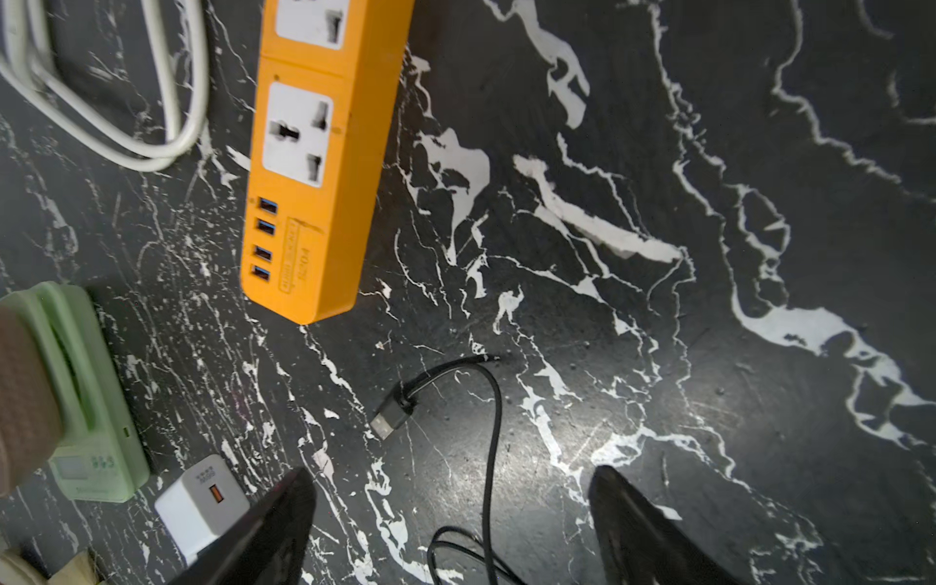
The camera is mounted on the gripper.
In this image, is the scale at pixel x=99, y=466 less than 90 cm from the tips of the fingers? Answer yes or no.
Yes.
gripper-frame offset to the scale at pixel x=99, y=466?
Left 31.0 cm, down 16.2 cm and forward 12.7 cm.
